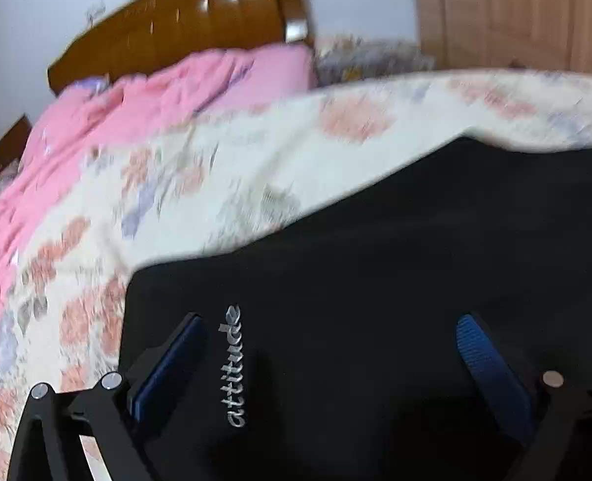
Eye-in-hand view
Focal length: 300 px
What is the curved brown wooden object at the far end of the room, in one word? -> Headboard
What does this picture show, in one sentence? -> A gripper is positioned over a black garment with silver lettering, lying on a bed with a floral sheet, with pink fabric and a wooden headboard behind it.
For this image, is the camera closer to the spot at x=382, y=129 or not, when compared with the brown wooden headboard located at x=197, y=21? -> yes
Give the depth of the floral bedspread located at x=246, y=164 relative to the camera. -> 0.302 m
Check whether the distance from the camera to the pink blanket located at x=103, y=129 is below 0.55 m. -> no
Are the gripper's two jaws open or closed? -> The gripper's jaws are open.
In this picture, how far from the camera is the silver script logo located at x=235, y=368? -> 0.136 m
